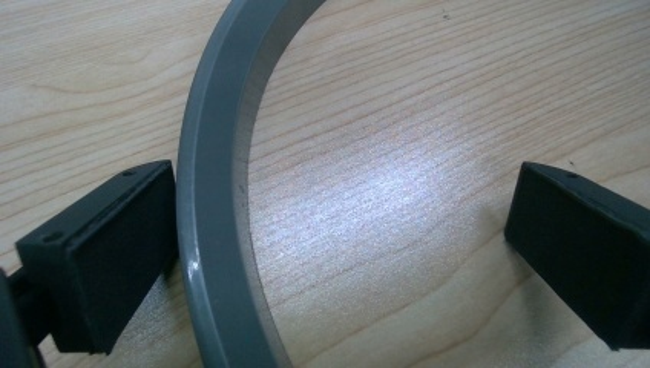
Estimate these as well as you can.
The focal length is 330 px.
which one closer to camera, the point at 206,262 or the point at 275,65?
point at 206,262
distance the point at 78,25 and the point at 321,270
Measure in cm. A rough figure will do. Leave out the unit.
13
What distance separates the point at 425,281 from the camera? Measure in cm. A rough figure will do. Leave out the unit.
9
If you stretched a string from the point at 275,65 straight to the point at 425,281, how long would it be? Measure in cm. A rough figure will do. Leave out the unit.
9
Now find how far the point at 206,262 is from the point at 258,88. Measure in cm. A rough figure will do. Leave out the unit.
6
